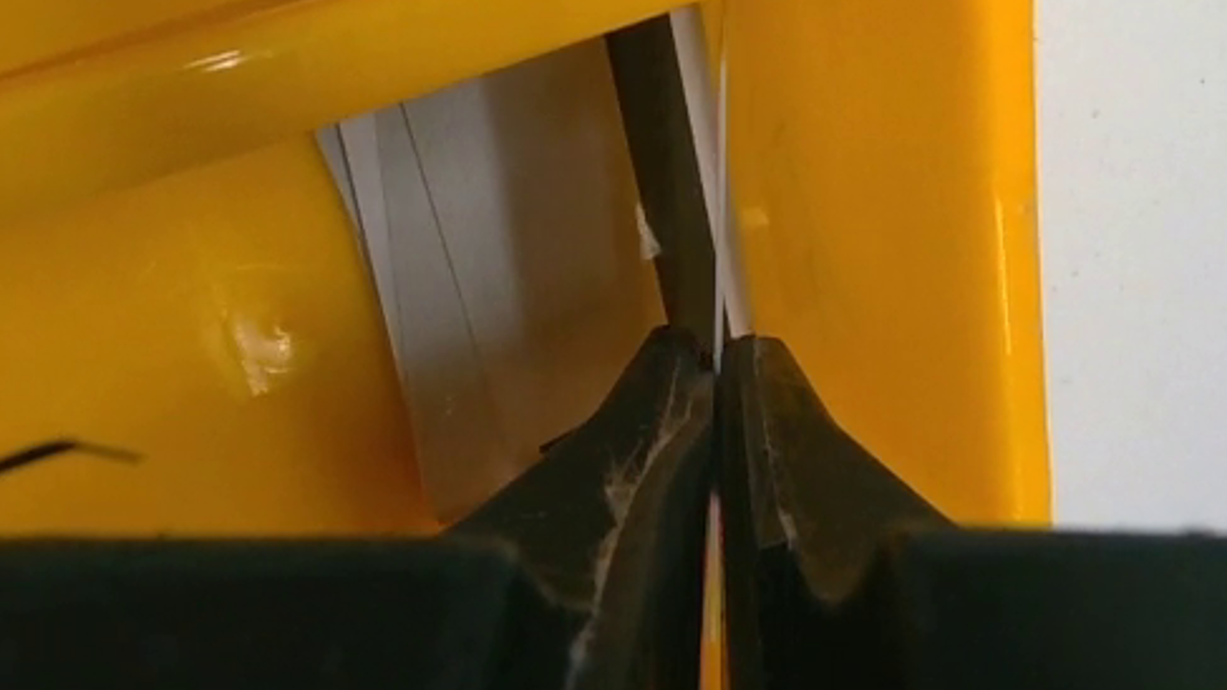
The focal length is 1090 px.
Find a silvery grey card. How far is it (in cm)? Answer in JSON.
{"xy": [479, 258], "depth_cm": 18.0}
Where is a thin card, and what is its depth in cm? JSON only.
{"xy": [721, 195], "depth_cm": 18.5}
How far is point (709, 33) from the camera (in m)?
0.172
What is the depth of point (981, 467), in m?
0.165
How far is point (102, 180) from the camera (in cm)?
8.5
